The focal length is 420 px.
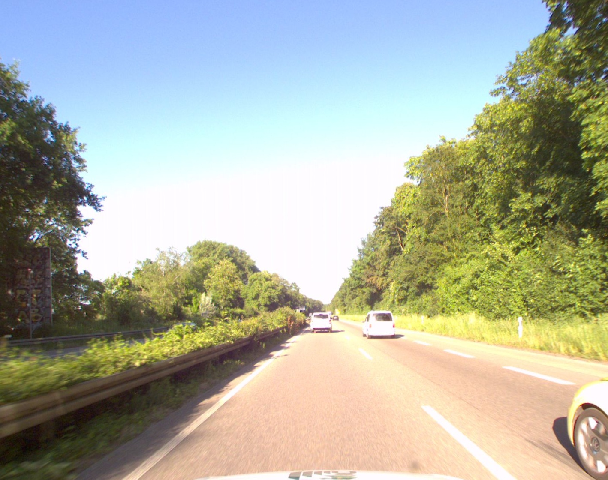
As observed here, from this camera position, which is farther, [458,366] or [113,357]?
[458,366]

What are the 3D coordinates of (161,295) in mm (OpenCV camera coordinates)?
(-20823, 8230, 60989)

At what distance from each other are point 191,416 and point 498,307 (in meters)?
22.8

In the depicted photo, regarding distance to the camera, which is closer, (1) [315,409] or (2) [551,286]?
(1) [315,409]

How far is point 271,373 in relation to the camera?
34.5 ft

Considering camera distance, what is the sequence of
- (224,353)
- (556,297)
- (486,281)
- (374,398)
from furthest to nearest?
(486,281) → (556,297) → (224,353) → (374,398)

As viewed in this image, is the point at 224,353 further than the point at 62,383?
Yes

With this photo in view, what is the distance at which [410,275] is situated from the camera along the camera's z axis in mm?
52284

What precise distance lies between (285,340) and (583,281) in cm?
1562

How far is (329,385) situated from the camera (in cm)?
849

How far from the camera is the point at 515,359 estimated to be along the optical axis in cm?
1294

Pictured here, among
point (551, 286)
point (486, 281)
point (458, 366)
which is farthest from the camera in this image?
point (486, 281)

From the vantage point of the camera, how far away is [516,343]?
680 inches

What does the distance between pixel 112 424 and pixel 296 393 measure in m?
3.47

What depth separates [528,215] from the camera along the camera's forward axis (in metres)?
26.1

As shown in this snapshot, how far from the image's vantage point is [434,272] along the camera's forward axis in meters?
40.2

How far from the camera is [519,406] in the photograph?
619 cm

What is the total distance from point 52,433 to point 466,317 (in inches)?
1026

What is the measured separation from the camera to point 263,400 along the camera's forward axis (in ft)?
23.5

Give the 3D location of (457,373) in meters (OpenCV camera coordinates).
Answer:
(3.87, 3.32, 9.99)

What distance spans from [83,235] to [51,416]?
37442mm

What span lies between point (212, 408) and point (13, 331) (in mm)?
28022

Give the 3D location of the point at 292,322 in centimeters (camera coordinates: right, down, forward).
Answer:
(-90, 665, 3304)
